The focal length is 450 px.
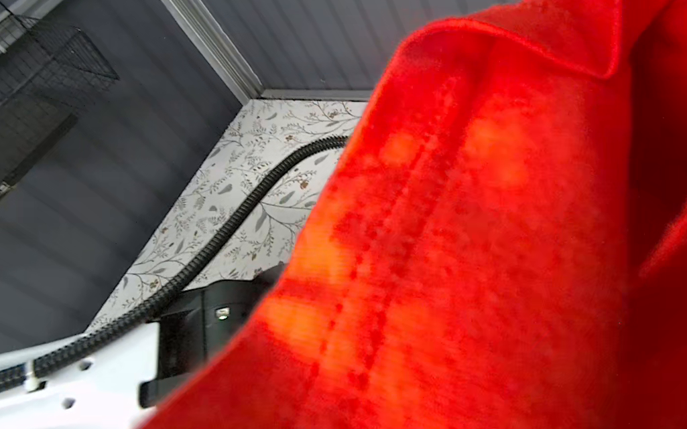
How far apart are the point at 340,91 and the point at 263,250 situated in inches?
13.03

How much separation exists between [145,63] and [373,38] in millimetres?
428

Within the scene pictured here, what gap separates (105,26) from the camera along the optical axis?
2.530 feet

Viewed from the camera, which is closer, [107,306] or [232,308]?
[232,308]

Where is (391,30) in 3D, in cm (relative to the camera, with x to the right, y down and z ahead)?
(7.7, -27.6, 68.3)

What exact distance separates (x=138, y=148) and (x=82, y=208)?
130 mm

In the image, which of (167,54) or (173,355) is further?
(167,54)

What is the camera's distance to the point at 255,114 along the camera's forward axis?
93.2 cm

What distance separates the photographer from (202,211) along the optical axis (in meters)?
0.842

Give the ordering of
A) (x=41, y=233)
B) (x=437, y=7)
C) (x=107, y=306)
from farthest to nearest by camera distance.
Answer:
(x=107, y=306)
(x=41, y=233)
(x=437, y=7)

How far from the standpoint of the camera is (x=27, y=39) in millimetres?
681

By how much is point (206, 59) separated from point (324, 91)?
0.258 m

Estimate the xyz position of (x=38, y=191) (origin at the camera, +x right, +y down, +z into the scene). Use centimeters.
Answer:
(-47.2, -4.1, 75.1)

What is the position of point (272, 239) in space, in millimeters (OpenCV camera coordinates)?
(-107, 30, 721)

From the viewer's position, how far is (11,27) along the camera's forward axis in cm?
65.8

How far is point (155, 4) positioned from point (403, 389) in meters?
0.925

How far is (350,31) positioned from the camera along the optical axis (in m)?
0.731

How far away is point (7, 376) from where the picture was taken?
0.889 feet

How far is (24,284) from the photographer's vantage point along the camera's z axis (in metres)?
0.767

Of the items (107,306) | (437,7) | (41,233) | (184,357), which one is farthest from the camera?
(107,306)

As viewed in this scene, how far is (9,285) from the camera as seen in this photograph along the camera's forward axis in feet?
2.467

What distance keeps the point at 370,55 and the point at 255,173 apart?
0.934 feet

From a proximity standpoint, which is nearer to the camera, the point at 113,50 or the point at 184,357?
the point at 184,357
